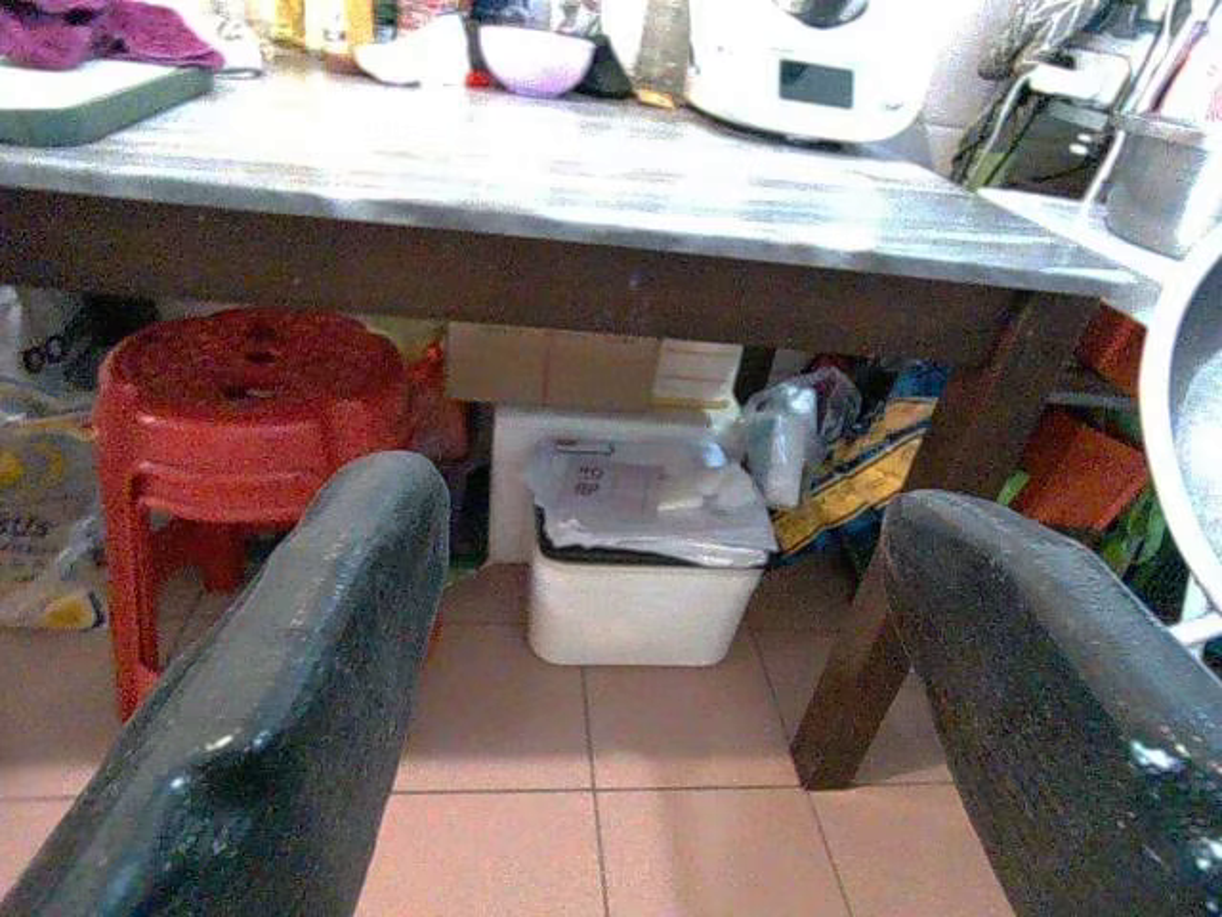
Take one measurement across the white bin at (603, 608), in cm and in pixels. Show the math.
Actual size ~ 29.7 cm
Endpoints: (530, 599), (738, 627)
Size in pixels = sqrt((738 - 530)**2 + (627 - 599)**2) = 210 px
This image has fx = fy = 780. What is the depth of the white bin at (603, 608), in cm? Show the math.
Distance from the camera = focal length * actual size / size in pixels = 780 * 29.7 / 210 = 110.3 cm
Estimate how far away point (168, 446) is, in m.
0.724
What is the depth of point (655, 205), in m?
0.570
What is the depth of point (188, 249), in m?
0.533
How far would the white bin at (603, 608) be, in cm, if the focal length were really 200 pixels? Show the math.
Distance from the camera = focal length * actual size / size in pixels = 200 * 29.7 / 210 = 28.3 cm
